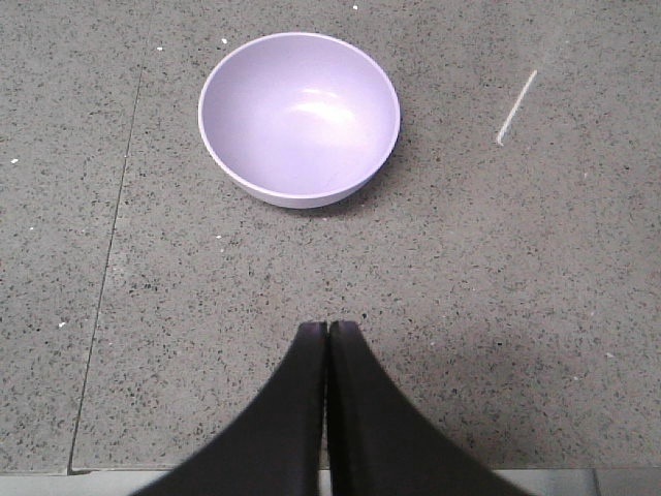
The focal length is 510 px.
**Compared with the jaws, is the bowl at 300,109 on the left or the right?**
Left.

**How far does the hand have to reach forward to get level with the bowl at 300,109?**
29.7 cm.

